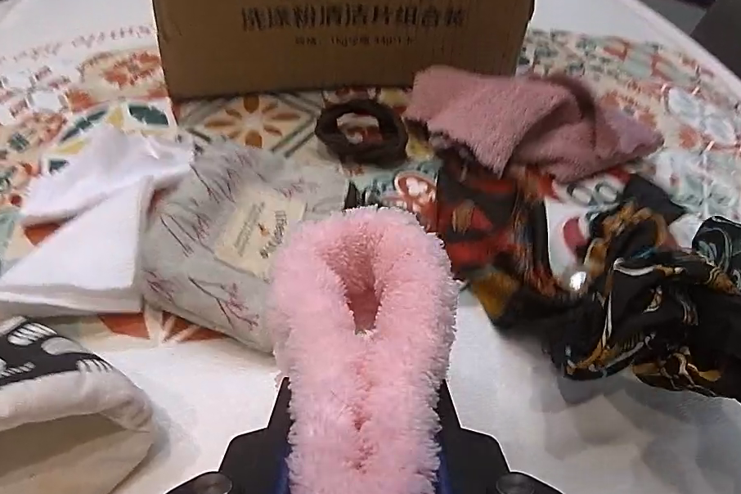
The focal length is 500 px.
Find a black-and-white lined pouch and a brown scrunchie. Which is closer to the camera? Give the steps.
Black-and-white lined pouch: at (25, 446), depth ≈ 12.9 cm
Brown scrunchie: at (361, 131), depth ≈ 28.4 cm
Comparison: 12.9 < 28.4
Answer: black-and-white lined pouch
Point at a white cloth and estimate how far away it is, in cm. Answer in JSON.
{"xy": [91, 233], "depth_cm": 19.8}
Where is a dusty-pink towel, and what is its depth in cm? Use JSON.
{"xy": [524, 119], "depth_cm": 24.9}
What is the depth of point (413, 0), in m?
0.267
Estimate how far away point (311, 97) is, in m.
0.308
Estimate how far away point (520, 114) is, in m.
0.250
